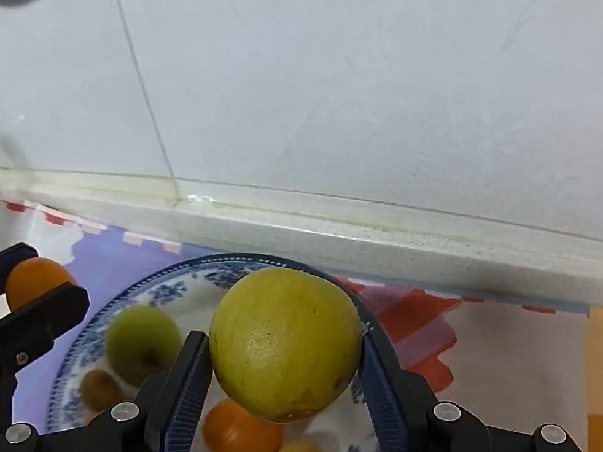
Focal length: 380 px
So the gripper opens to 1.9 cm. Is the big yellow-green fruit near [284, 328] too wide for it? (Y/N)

Y

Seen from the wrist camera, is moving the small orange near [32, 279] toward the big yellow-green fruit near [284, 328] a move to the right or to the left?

right

